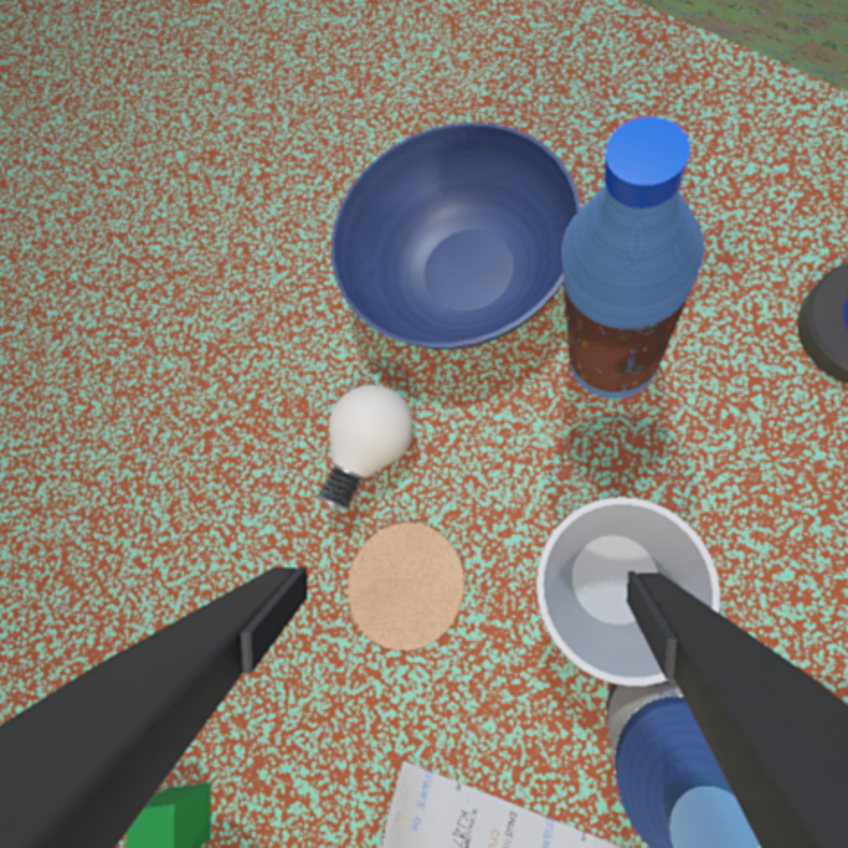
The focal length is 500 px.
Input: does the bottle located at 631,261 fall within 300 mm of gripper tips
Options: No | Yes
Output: Yes
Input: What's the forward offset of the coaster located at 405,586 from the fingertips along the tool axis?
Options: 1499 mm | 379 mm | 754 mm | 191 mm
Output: 191 mm
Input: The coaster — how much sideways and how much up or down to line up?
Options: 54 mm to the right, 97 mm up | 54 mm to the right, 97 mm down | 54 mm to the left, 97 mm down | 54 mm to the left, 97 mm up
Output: 54 mm to the left, 97 mm down
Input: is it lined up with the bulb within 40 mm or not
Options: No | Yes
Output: No
